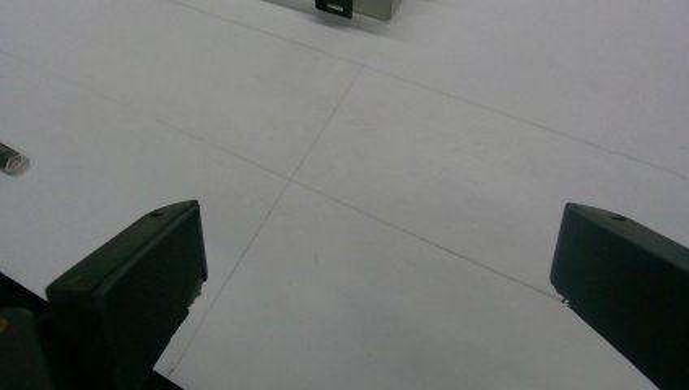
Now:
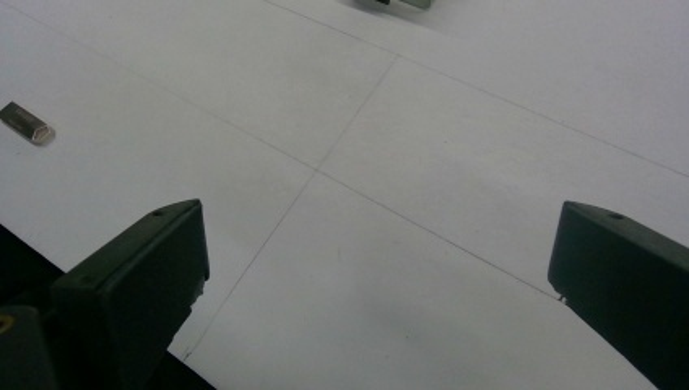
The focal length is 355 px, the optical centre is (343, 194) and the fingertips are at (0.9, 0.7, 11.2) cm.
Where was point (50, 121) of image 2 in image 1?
[23, 150]
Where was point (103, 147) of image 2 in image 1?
[78, 172]
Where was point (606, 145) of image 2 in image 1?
[574, 140]
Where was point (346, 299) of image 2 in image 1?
[328, 303]
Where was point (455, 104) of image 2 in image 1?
[423, 109]
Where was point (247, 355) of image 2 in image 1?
[232, 364]
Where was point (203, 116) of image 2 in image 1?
[177, 135]
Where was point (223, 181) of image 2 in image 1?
[199, 196]
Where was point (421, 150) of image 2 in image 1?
[392, 154]
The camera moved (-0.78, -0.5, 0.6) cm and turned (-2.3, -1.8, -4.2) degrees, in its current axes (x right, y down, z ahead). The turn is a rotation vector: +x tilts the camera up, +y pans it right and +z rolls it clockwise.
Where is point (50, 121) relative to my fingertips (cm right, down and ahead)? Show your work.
Match in image 1: (23, 150)
Lens distortion: small
With the camera's turn undone = (23, 150) rotated by (2.3, 1.8, 4.2) degrees = (45, 114)
Shift in y = 114 - 121 = -7 px, too small to triangulate
Estimated depth ≈ 20.8 cm
Right of the camera ≈ -17.4 cm
Down from the camera ≈ -4.4 cm
Offset = (right, down, depth) - fingertips = (-17.4, -4.4, 20.8) - (0.9, 0.7, 11.2) = (-18.3, -5.1, 9.6) cm
If I closed now, would that point be between the fingertips? no
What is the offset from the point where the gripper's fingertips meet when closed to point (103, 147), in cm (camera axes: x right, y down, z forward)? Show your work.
Match in image 1: (78, 172)
Lens distortion: small
With the camera's turn undone = (78, 172) rotated by (2.3, 1.8, 4.2) degrees = (97, 140)
Shift in y = 140 - 147 = -7 px, too small to triangulate
Estimated depth ≈ 20.0 cm
Right of the camera ≈ -13.7 cm
Down from the camera ≈ -2.7 cm
Offset = (right, down, depth) - fingertips = (-13.7, -2.7, 20.0) - (0.9, 0.7, 11.2) = (-14.6, -3.4, 8.8) cm
If I closed now, would that point be between the fingertips? no
